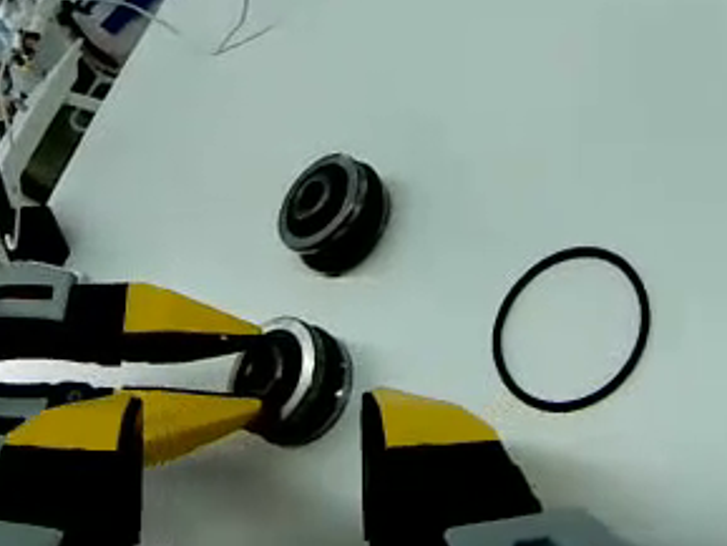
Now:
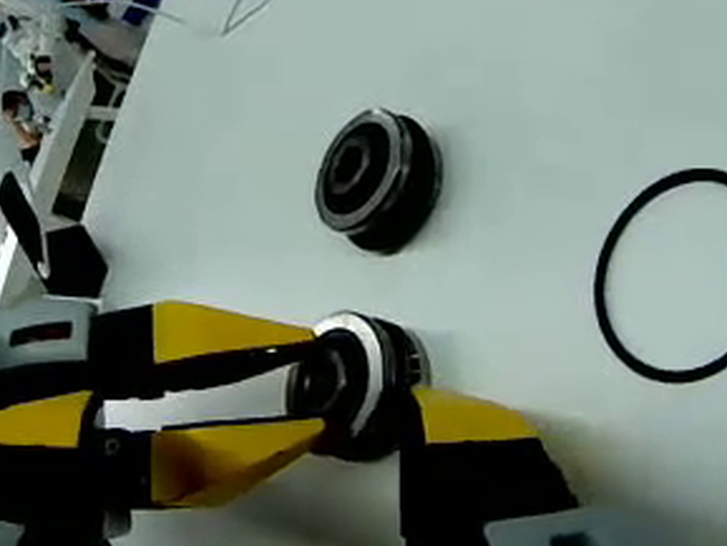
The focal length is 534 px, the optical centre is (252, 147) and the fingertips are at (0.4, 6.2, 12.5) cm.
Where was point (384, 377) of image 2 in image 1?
[313, 376]
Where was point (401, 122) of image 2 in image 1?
[361, 168]
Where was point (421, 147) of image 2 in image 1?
[374, 192]
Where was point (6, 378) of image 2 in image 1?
out of view
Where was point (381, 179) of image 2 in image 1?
[336, 213]
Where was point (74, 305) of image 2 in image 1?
[55, 272]
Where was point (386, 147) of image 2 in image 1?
[344, 187]
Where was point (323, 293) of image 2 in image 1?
[272, 298]
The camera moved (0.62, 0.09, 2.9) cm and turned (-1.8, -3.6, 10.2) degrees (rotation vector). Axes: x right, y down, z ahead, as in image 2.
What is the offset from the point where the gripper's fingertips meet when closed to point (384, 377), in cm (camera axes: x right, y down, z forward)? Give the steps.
Match in image 1: (313, 376)
Lens distortion: too large to triangulate
Estimated depth ≈ 12.0 cm
Right of the camera ≈ 3.2 cm
Down from the camera ≈ 5.7 cm
Offset = (right, down, depth) − fingertips = (3.2, 5.7, 12.0) − (0.4, 6.2, 12.5) = (2.8, -0.5, -0.5) cm
Would closing now pinch that exact spot? maybe
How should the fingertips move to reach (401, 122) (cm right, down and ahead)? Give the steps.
Match in image 1: (361, 168)
Lens distortion: small
Without the rotation = (361, 168) rotated by (1.8, 3.6, -10.2) degrees = (397, 129)
Disparity in y = 129 − 122 = 7 px, too small to triangulate
Estimated depth ≈ 15.8 cm
Right of the camera = (x − centre x) × depth / focal length = (401 − 252) × 15.8 / 534 = 4.4 cm
Down from the camera = (y − centre y) × depth / focal length = (122 − 147) × 15.8 / 534 = -0.7 cm
Offset = (right, down, depth) − fingertips = (4.4, -0.7, 15.8) − (0.4, 6.2, 12.5) = (4.0, -6.9, 3.3) cm
Would closing now pinch that exact spot? no
